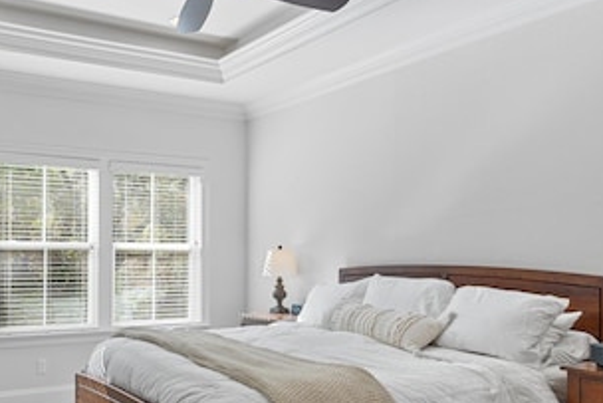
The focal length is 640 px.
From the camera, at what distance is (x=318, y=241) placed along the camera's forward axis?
218 inches

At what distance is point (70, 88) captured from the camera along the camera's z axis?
5.26 metres

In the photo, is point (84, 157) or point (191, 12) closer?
point (191, 12)

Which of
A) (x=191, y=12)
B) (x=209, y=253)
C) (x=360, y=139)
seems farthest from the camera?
(x=209, y=253)

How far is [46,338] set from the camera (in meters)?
5.01

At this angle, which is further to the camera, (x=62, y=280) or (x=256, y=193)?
(x=256, y=193)

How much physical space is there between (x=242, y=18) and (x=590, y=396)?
3.25m

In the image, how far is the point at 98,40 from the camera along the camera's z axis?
4603 millimetres

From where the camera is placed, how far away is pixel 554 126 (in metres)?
3.96

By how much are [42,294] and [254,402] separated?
11.2 ft

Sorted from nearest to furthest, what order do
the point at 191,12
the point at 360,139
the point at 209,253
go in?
1. the point at 191,12
2. the point at 360,139
3. the point at 209,253

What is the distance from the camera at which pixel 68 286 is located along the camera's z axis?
5.25 metres

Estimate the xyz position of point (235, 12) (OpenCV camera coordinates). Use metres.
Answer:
(-0.49, -1.30, 4.61)

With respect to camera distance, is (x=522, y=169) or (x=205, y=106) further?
(x=205, y=106)

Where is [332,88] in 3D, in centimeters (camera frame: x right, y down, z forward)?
(22, -91, 548)

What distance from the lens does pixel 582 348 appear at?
11.2 ft

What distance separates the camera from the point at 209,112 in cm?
614

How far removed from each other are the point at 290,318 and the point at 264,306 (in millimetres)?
1019

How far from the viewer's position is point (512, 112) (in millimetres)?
4173

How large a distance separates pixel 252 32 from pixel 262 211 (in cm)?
182

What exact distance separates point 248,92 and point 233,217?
48.8 inches

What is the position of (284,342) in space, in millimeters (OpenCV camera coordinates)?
(-108, 828, 3720)

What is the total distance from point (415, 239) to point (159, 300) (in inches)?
97.9
